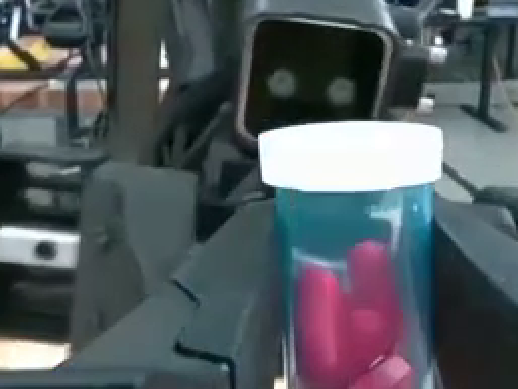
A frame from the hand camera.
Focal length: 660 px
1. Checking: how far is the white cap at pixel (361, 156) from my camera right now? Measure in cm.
around 9.0 cm
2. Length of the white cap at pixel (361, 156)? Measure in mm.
around 26 mm
